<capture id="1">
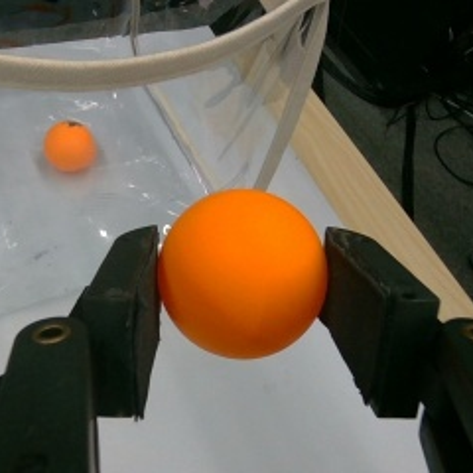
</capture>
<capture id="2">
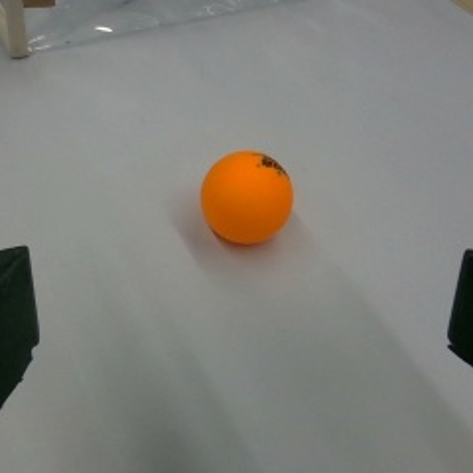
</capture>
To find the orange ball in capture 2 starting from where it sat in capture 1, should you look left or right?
Right
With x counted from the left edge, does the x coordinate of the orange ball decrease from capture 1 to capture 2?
No
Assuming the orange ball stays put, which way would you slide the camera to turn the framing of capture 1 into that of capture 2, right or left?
Left
